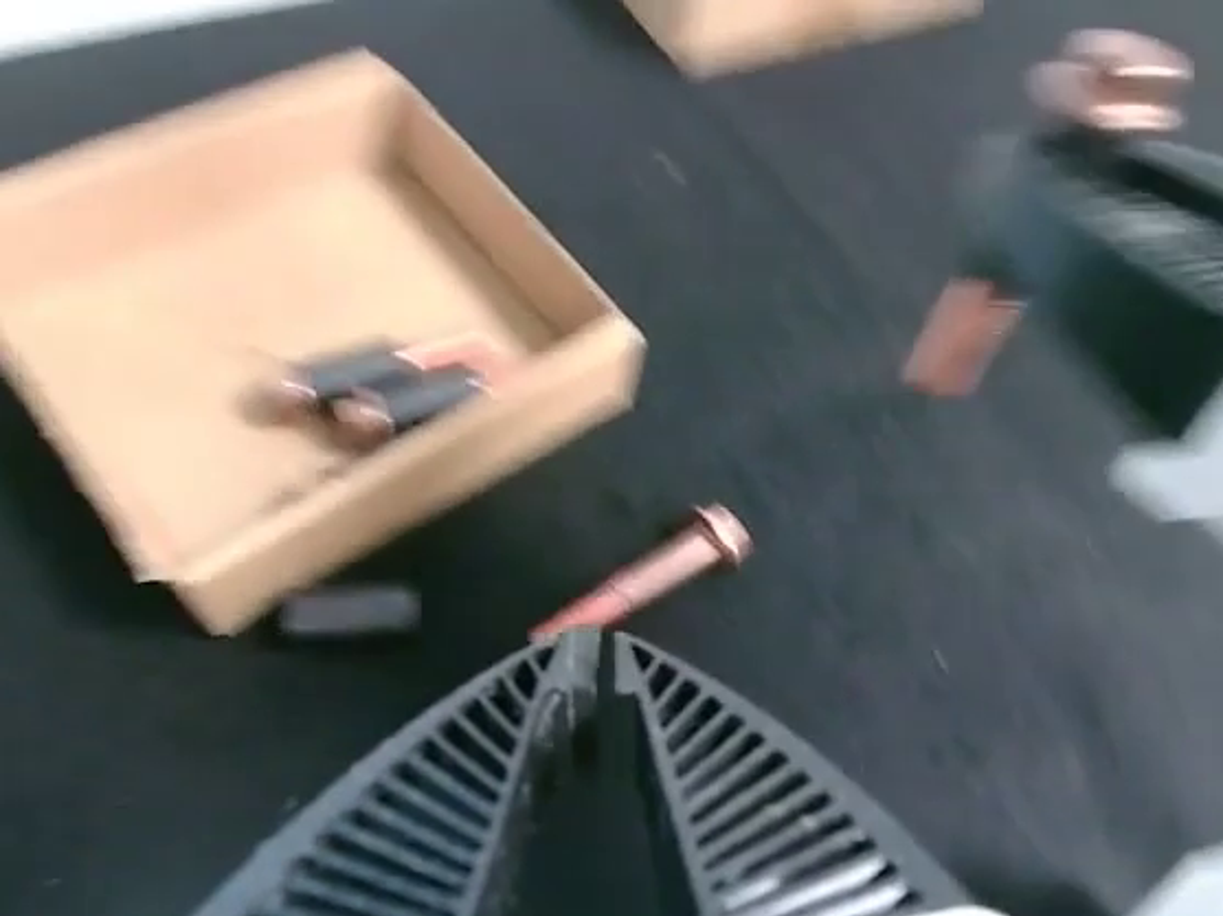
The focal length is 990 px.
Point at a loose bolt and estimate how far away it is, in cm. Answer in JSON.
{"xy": [651, 570], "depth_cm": 33.3}
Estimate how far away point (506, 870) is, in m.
0.095
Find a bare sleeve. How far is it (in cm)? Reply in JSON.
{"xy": [350, 611], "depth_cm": 31.0}
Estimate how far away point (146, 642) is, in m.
0.305
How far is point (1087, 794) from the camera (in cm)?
31.5
